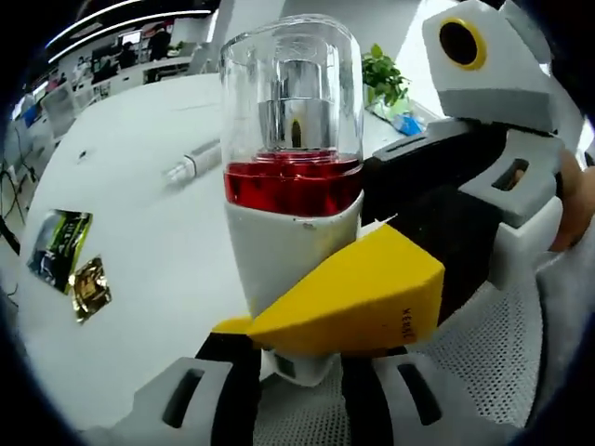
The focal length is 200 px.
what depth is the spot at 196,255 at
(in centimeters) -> From the viewpoint of this photo, the spot at 196,255 is 17.8 cm away.
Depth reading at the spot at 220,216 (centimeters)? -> In this image, the depth of the spot at 220,216 is roughly 21.5 cm.
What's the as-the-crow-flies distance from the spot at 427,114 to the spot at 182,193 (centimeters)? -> Straight-line distance, the spot at 427,114 to the spot at 182,193: 227.0 cm.
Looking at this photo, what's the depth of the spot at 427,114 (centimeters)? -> The photo places the spot at 427,114 at a depth of 153.6 cm.
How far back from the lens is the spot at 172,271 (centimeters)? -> The spot at 172,271 appears at a camera distance of 15.8 cm.
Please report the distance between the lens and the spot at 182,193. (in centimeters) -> Along the camera's viewing axis, the spot at 182,193 is 22.0 cm out.
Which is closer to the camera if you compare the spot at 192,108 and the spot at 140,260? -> The nearer to the camera, of the spot at 192,108 and the spot at 140,260, is the spot at 140,260.
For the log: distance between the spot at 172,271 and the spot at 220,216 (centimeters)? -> Measured point to point, the spot at 172,271 and the spot at 220,216 are 8.5 cm apart.
